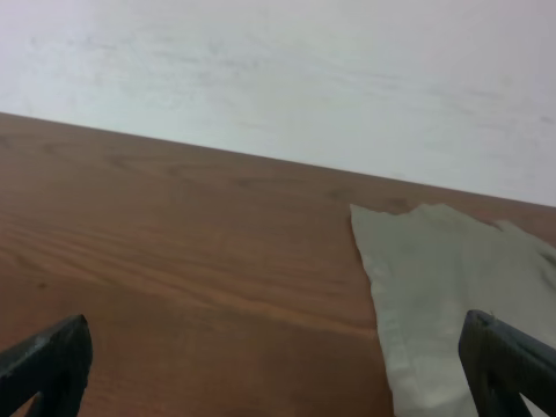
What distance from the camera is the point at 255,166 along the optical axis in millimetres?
594

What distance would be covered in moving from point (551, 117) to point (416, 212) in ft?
0.76

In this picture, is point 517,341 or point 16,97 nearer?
point 517,341

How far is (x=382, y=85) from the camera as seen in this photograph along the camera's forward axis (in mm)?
542

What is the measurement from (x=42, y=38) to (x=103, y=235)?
0.42 metres

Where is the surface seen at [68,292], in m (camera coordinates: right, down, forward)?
(-0.183, 0.073, 0.324)

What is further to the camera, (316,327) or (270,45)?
(270,45)

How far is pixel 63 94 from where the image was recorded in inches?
25.22

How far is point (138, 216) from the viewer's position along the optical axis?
439 millimetres

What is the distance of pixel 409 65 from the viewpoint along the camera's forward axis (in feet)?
1.72

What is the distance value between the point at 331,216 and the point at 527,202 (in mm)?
331

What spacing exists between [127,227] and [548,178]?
0.59 meters

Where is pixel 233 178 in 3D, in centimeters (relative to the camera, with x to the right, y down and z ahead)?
(-6.5, -4.3, 54.6)

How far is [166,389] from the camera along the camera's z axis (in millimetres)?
260

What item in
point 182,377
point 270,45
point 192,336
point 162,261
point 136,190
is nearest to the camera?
point 182,377

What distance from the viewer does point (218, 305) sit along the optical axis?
333 millimetres

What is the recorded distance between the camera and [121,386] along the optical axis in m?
0.26

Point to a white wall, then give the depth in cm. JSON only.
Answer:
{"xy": [276, 70], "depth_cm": 55.9}
